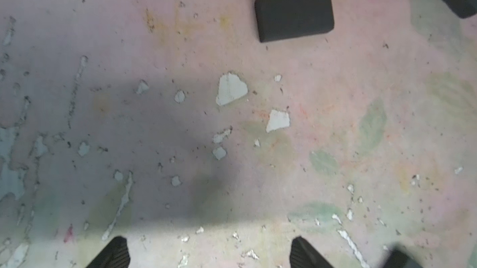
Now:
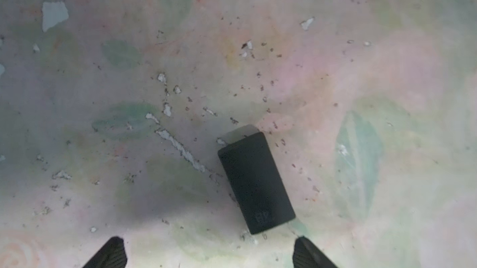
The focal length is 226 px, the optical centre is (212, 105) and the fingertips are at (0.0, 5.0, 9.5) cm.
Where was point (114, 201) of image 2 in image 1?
out of view
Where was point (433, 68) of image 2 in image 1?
out of view
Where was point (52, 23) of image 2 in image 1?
[274, 126]
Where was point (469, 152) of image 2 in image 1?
out of view
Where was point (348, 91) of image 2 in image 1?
out of view
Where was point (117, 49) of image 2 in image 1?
[321, 159]
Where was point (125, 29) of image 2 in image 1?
[331, 144]
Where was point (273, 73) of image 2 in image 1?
[431, 201]
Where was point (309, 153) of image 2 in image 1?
out of view
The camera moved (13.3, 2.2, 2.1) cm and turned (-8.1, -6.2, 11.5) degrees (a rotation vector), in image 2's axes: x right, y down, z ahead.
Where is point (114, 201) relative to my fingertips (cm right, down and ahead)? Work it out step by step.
In image 1: out of view, so can't triangulate
Depth by eye ~ 12.1 cm
Right of the camera ~ -5.2 cm
Down from the camera ~ 4.8 cm
From the fingertips = (right, down, depth) - fingertips = (-5.2, 4.8, 12.1) - (0.0, 5.0, 9.5) = (-5.2, -0.2, 2.6) cm
Would the fingertips close on that exact spot? no
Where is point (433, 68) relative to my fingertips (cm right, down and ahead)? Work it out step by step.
In image 1: out of view, so can't triangulate
Depth by eye ~ 11.1 cm
Right of the camera = (x - centre x) * depth / focal length = (433 - 212) * 11.1 / 226 = 10.9 cm
Down from the camera = (y - centre y) * depth / focal length = (68 - 105) * 11.1 / 226 = -1.8 cm
From the fingertips = (right, down, depth) - fingertips = (10.9, -1.8, 11.1) - (0.0, 5.0, 9.5) = (10.9, -6.8, 1.6) cm
Would the fingertips close on that exact spot? no
